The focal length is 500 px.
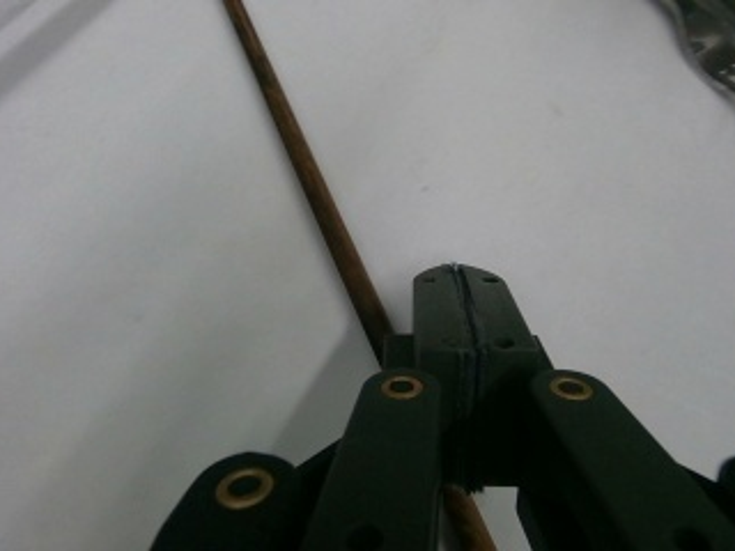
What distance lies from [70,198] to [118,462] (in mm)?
61

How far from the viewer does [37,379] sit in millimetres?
106

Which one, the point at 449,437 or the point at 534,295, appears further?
the point at 534,295

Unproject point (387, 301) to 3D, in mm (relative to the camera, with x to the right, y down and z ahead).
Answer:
(5, 6, 116)

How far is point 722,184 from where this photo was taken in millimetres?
134

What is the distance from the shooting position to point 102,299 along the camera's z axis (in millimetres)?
113

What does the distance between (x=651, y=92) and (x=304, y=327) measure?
125 millimetres

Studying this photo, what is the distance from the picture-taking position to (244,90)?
5.31 inches

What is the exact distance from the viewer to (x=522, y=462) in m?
0.075

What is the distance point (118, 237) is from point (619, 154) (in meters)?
0.132

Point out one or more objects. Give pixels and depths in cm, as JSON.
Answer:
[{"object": "chopstick", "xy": [304, 173], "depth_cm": 12.7}]

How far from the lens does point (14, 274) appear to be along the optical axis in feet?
0.374

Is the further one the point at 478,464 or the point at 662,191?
the point at 662,191

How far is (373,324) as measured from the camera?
114 millimetres

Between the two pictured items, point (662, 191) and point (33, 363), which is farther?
point (662, 191)

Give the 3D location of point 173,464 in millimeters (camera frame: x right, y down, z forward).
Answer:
(-38, 38, 102)

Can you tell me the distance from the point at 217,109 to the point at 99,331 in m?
0.062

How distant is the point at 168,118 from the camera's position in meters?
0.130
